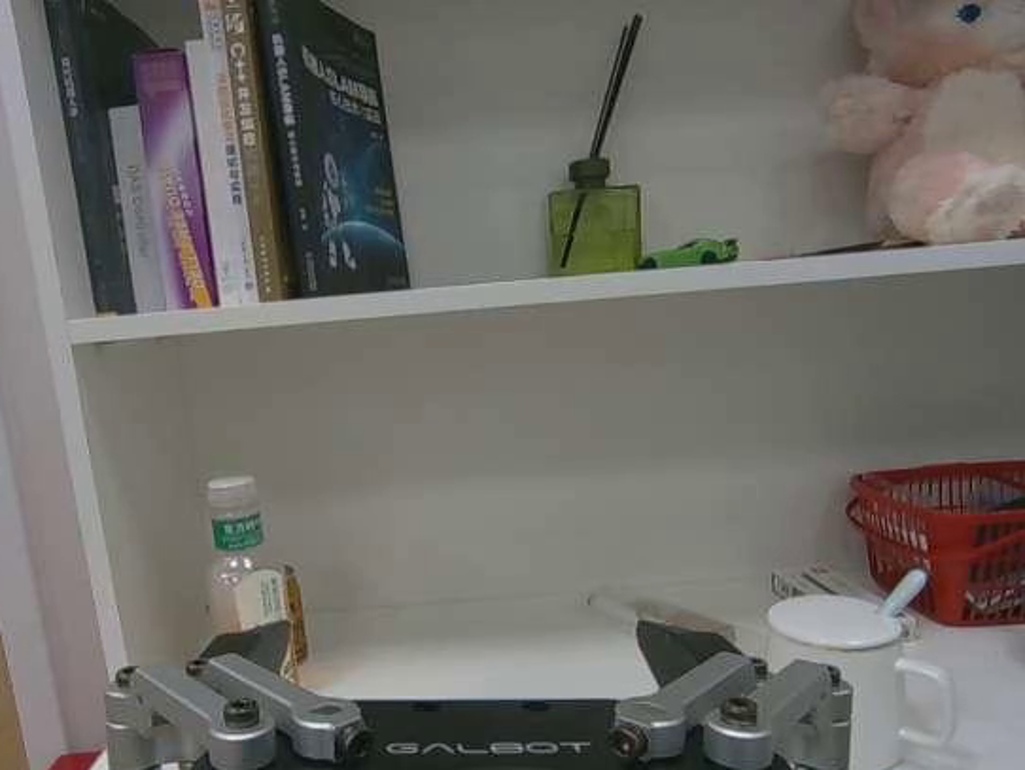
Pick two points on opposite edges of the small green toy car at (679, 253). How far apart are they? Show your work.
Actual size ≈ 7.2 cm
Edges: (644, 257), (738, 248)
Size in the image = √((738 − 644)² + (257 − 248)²) = 94 px
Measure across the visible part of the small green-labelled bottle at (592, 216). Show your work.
Actual size ≈ 8.9 cm
Edges: (549, 216), (640, 216)
Size in the image = 640 − 549 = 91 px
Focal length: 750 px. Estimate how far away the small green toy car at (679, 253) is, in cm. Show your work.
Depth = focal length × actual size / size in the image = 750 × 7.2 / 94 = 57.4 cm
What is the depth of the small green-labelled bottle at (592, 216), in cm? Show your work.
Depth = focal length × actual size / size in the image = 750 × 8.9 / 91 = 73.4 cm
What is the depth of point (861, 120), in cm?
66.4
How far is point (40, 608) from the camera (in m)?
0.87
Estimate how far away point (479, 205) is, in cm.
77.2
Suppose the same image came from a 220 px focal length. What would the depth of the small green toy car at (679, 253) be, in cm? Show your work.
Depth = focal length × actual size / size in the image = 220 × 7.2 / 94 = 16.9 cm
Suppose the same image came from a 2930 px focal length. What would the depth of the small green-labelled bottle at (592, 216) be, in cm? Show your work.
Depth = focal length × actual size / size in the image = 2930 × 8.9 / 91 = 286.6 cm
